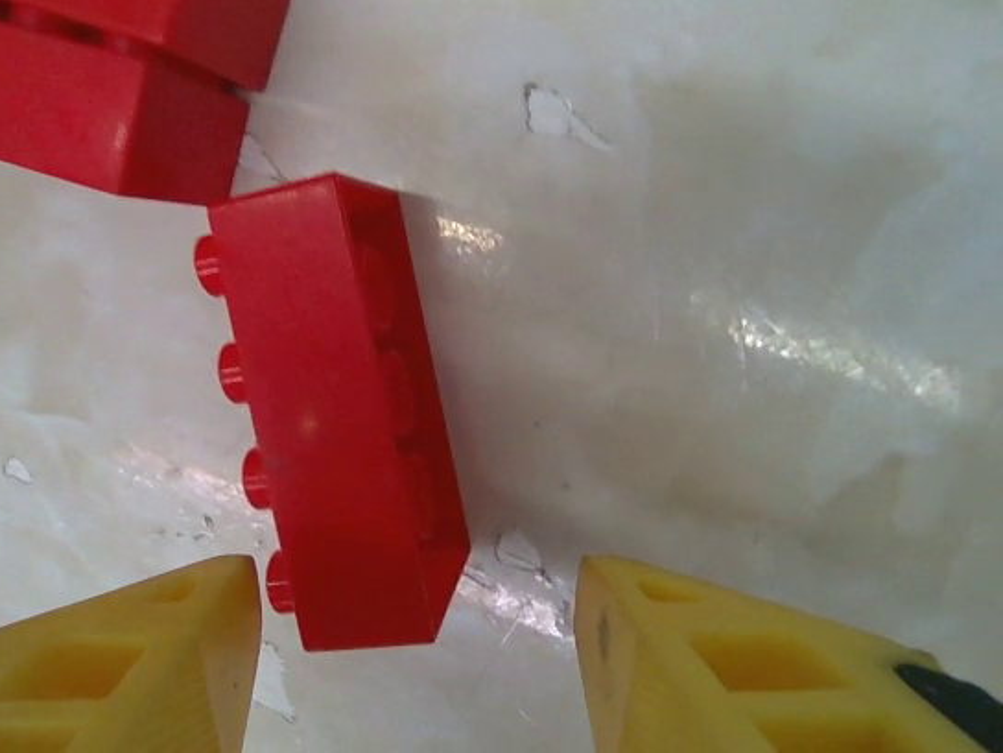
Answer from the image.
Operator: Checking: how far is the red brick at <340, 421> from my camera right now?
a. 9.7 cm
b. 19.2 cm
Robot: a. 9.7 cm
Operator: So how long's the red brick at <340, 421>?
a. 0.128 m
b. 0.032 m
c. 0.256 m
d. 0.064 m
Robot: d. 0.064 m
